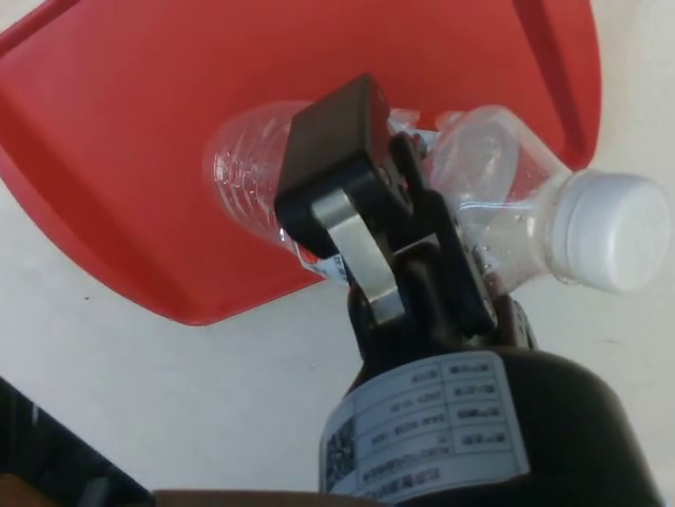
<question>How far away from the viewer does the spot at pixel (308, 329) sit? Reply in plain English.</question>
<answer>The distance between the lens and the spot at pixel (308, 329) is 0.556 m.</answer>
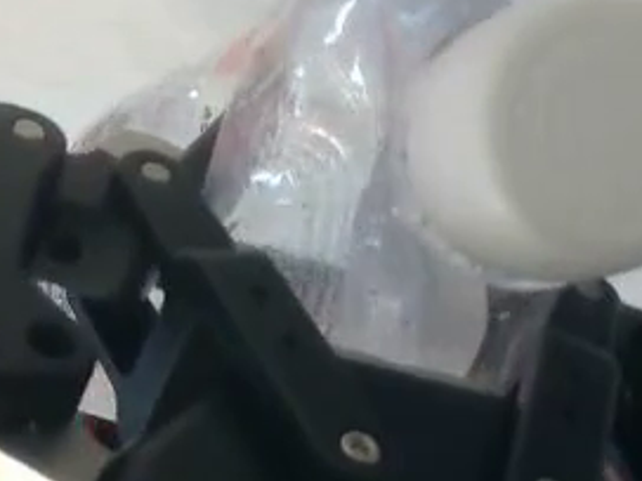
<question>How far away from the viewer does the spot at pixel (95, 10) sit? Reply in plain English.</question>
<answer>The distance between the lens and the spot at pixel (95, 10) is 0.424 m.</answer>
